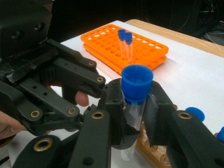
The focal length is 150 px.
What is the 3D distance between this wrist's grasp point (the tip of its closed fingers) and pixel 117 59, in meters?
0.248

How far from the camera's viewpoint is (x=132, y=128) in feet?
0.309

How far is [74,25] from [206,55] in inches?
40.55

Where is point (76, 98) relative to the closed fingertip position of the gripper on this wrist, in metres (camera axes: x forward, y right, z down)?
(0.038, -0.047, 0.008)

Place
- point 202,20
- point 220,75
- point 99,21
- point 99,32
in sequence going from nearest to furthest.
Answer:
point 220,75 < point 99,32 < point 99,21 < point 202,20

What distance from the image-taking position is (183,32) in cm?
152.0

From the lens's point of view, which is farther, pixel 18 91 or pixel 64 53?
pixel 64 53

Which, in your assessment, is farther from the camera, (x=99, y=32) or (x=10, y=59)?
(x=99, y=32)

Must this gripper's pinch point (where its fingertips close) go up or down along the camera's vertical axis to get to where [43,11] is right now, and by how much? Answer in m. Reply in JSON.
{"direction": "up", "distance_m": 0.056}

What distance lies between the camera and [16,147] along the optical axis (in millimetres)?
270

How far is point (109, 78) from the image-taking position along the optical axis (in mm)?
378

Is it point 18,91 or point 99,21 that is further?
point 99,21

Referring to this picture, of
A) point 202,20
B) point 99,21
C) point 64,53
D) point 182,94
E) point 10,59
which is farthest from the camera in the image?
point 202,20

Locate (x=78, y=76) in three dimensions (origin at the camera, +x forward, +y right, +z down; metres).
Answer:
(0.132, -0.028, -0.006)

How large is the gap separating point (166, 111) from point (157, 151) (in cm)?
17.4

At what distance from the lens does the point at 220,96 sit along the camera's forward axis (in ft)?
0.953

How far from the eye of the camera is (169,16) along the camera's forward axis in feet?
4.346

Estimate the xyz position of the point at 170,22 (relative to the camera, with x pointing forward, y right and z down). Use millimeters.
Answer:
(1391, 551, -570)

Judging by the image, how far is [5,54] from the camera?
0.369 ft

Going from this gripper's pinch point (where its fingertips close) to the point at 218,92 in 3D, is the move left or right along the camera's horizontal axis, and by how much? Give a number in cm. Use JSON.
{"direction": "right", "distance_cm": 20.5}

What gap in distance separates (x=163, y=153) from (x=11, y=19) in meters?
0.228

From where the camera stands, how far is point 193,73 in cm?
35.1

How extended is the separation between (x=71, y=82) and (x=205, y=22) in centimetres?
197.0

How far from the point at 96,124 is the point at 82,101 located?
0.304 feet

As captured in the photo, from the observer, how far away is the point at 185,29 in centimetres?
150.7

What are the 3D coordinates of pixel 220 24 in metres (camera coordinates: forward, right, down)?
(1.803, 1.326, -0.734)

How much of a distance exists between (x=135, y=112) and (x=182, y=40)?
20.18 inches
